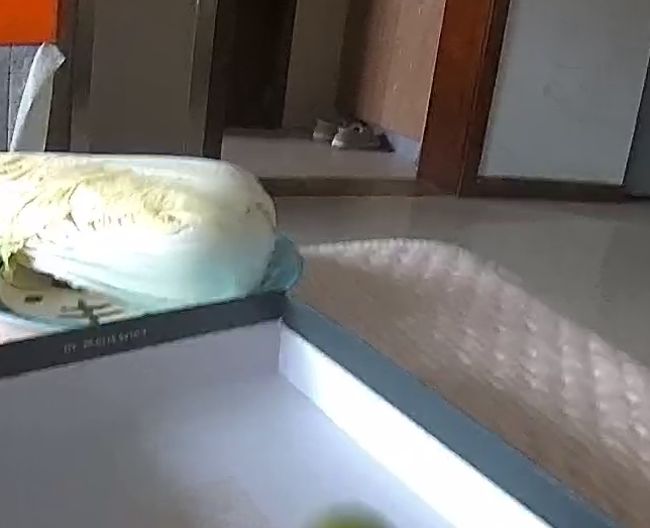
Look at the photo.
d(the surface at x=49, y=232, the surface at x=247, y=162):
8 feet
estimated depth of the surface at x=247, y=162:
9 feet
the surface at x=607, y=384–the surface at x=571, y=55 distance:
9 feet
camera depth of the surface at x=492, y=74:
9 feet
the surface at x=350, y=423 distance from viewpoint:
1 foot
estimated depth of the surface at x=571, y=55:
9 feet
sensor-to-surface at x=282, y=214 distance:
8 feet
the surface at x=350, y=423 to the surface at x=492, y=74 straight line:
8 feet
